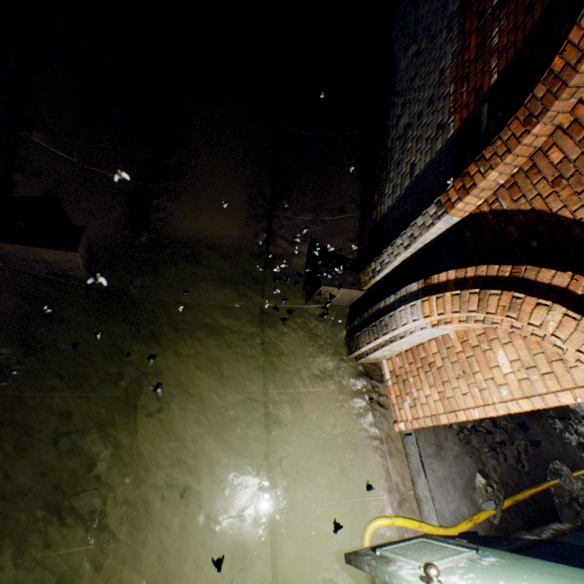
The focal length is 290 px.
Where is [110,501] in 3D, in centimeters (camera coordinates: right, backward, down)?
(-173, -279, 200)

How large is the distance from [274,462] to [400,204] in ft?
11.9

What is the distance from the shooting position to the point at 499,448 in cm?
429

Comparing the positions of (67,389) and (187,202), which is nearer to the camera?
(67,389)

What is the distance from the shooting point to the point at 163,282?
3.95 m

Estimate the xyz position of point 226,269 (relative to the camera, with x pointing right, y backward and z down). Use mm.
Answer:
(-957, -4281, -328)

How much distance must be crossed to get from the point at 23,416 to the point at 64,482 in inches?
27.8

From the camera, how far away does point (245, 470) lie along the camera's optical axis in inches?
132

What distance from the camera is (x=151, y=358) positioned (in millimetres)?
755

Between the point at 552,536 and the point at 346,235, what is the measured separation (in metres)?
4.83

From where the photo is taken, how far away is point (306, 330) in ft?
14.3

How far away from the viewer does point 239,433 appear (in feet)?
11.5

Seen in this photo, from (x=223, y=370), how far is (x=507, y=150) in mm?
3737

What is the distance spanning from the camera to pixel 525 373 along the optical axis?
2.53 metres

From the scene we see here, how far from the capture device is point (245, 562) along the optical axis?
295 centimetres

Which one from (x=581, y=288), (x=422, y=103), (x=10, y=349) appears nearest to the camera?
(x=581, y=288)

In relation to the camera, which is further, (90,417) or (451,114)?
(451,114)

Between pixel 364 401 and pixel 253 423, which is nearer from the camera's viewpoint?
pixel 253 423

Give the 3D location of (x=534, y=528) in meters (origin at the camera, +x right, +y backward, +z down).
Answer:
(3.23, -3.89, 3.15)

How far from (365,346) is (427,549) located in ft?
6.65

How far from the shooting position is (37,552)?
2.37 m

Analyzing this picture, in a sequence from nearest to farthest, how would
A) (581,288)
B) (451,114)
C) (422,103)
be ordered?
(581,288), (451,114), (422,103)

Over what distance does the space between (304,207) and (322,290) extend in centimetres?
147
